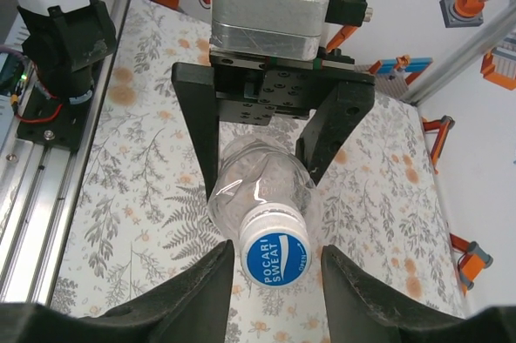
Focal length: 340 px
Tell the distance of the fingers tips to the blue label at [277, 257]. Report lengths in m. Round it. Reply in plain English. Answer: The gap between the jaw tips and the blue label at [277, 257] is about 0.01 m.
